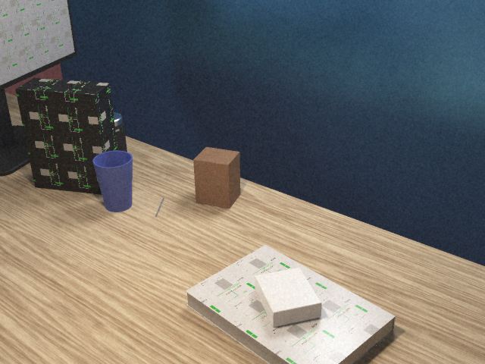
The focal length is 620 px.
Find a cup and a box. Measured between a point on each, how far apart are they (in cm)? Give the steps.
Cup: at (115, 179), depth: about 111.4 cm
Box: at (67, 131), depth: about 116.3 cm
Offset in the image plane: about 13.6 cm
Depth offset = 116.3 - 111.4 = 4.9 cm
Distance = sqrt(offset in the image plane^2 + depth offset^2) = sqrt(13.6^2 + 4.9^2) = 14.5 cm
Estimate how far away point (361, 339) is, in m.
0.81
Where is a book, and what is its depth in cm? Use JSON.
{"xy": [295, 341], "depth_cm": 80.7}
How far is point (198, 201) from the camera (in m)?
1.18
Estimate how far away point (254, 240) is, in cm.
106.4
